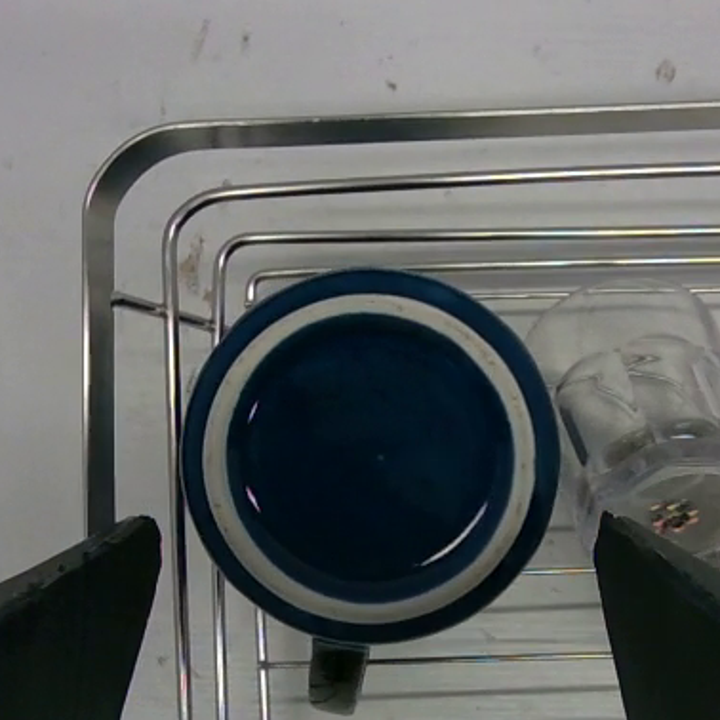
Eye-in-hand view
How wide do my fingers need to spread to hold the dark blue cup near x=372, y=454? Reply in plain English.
Somewhere near 80 mm.
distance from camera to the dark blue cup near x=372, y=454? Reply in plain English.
I'd say 160 mm.
